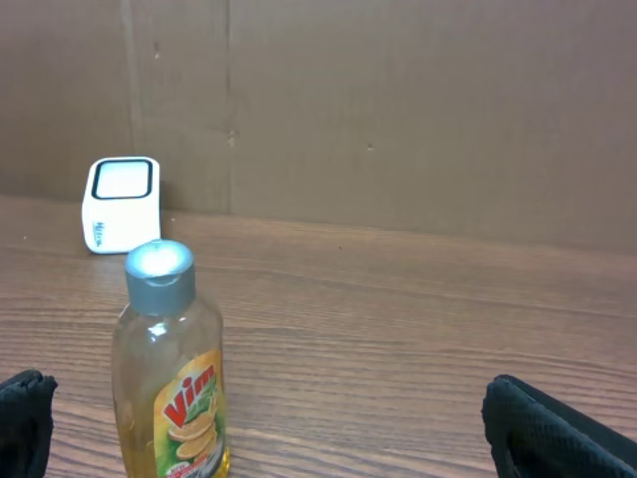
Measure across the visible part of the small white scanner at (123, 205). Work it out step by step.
Physical span: about 8.8 cm
Edge pixels: (82, 205), (158, 205)
Span in the image = 158 - 82 = 76 px
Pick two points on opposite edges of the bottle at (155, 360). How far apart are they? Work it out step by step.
Physical span: about 5.2 cm
Edge pixels: (113, 362), (221, 357)
Span in the image = sqrt((221 - 113)^2 + (362 - 357)^2) = 108 px
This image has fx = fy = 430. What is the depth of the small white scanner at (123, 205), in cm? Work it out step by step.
Depth = focal length * physical span / span in the image = 430 * 8.8 / 76 = 49.8 cm
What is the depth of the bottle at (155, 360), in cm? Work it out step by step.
Depth = focal length * physical span / span in the image = 430 * 5.2 / 108 = 20.7 cm
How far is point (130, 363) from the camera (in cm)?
20.1
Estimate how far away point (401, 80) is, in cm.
53.8
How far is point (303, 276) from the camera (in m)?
0.50
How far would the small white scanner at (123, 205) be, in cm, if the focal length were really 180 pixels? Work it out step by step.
Depth = focal length * physical span / span in the image = 180 * 8.8 / 76 = 20.8 cm
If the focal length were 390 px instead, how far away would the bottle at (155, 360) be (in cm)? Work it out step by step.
Depth = focal length * physical span / span in the image = 390 * 5.2 / 108 = 18.8 cm
